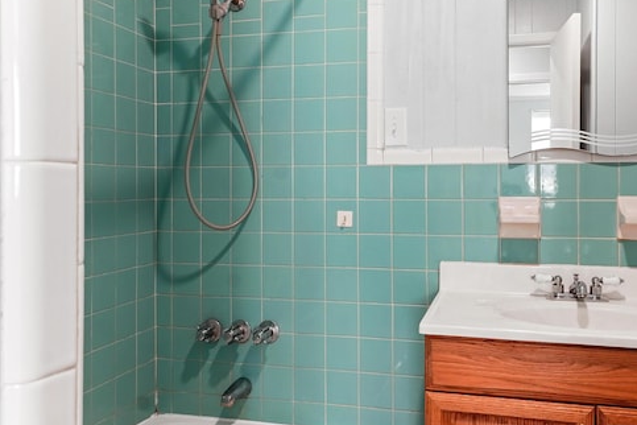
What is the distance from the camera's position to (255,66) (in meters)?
1.88

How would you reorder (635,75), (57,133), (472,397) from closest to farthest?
1. (57,133)
2. (472,397)
3. (635,75)

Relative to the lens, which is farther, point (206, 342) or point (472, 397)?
point (206, 342)

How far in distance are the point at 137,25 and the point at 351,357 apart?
1.34 meters

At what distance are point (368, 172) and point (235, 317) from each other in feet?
2.28

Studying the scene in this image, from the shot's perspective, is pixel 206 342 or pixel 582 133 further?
pixel 206 342

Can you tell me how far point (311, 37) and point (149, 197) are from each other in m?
0.80

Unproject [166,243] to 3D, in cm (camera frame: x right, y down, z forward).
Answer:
(-55, 11, 200)

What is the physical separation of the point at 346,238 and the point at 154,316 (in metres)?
0.78

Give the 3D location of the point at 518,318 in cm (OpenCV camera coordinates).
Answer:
(56, 29, 147)

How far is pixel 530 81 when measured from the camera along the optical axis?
162 cm

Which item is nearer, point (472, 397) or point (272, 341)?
point (472, 397)

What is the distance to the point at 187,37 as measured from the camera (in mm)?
1944

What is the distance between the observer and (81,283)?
0.42 meters

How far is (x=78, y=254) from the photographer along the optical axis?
411 millimetres

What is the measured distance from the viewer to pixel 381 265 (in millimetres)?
1772

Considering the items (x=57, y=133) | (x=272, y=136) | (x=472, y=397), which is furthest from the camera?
(x=272, y=136)

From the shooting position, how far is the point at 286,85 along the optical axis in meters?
1.85

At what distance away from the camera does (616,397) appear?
117 cm

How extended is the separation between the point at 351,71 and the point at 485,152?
513 millimetres

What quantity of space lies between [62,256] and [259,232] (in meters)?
1.50

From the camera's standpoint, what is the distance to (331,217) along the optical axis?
1.81m

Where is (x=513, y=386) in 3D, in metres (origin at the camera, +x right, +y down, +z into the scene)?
(0.45, 0.40, 1.24)
